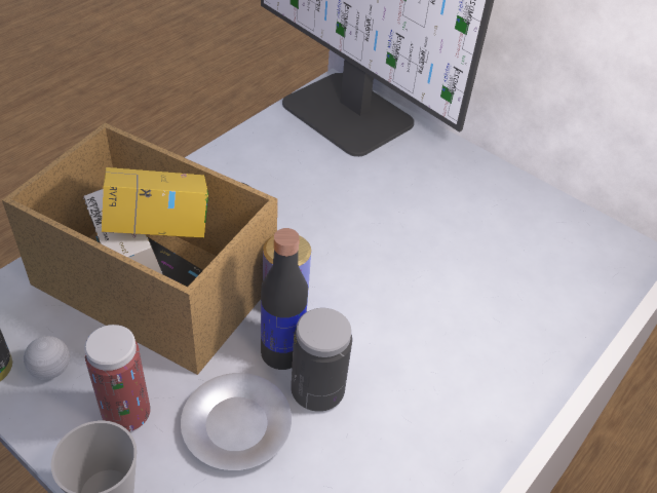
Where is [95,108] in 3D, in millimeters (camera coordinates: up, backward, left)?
(480, -2607, 808)

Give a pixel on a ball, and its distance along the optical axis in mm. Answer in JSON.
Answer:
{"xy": [46, 357], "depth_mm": 959}

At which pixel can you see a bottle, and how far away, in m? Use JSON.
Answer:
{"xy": [282, 301], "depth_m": 0.927}

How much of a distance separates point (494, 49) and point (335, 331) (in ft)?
2.047

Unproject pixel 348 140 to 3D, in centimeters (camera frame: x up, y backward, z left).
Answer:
(19.4, -137.2, -3.7)

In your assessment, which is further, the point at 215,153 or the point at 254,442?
the point at 215,153

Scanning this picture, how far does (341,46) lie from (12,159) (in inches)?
57.76

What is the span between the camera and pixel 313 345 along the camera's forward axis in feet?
2.933

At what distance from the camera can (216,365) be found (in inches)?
40.49

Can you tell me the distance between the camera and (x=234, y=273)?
0.989 m

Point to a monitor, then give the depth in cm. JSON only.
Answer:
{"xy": [391, 52], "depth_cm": 126.7}

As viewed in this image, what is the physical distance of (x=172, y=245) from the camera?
46.14 inches

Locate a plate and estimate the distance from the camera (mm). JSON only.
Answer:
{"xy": [236, 421], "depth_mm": 966}

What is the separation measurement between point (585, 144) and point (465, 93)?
9.05 inches

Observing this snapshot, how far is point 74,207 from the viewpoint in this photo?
110.9cm

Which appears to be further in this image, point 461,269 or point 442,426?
point 461,269

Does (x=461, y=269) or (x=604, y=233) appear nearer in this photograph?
(x=461, y=269)

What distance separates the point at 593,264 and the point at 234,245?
0.605m

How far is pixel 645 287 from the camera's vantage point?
3.880 feet

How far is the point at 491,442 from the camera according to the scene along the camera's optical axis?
0.975 metres

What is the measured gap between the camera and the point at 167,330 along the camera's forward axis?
0.977 metres
